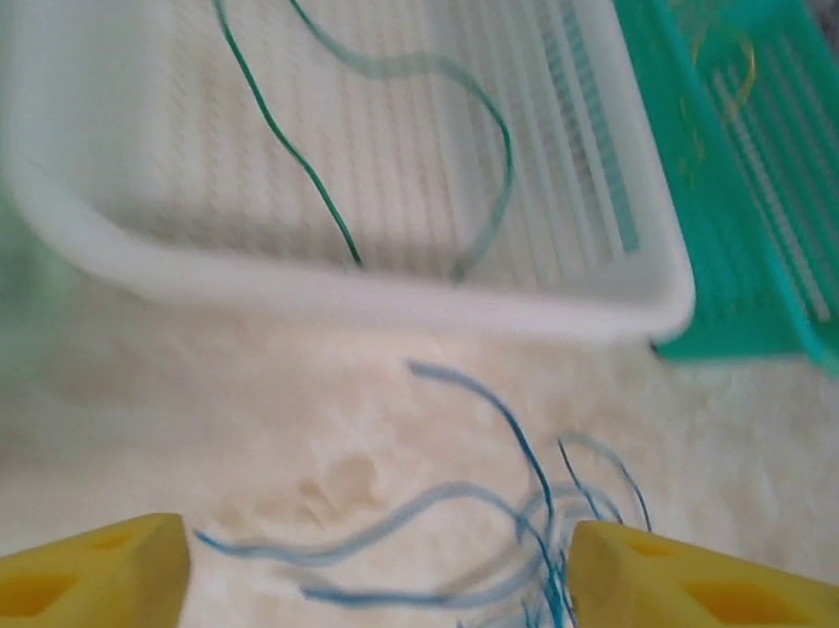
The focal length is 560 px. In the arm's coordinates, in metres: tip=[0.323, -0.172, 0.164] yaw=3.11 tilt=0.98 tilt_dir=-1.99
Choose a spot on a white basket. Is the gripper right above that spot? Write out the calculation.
White basket: pixel (148, 169)
Spot straight below the gripper: (184, 568)
Gap right in the picture ≈ -0.043 m
Gap up in the picture ≈ 0.165 m
Picture right, in the arm's axes = (cos(yaw), sin(yaw)) = (cos(3.11), sin(3.11)) = (-1.000, 0.032)
Picture up, in the arm's axes = (-sin(yaw), cos(yaw)) = (-0.032, -1.000)
Move = gap right × picture right + gap up × picture up = -0.043 × (-1.000, 0.032) + 0.165 × (-0.032, -1.000) = (0.038, -0.166) m
Goal = tip + move = (0.323, -0.172) + (0.038, -0.166) = (0.361, -0.338) m
Length of the move = √(0.038² + (-0.166)²) = 0.170 m
Lined up (within 0.02 m)? 0.170 ≥ 0.02, so no
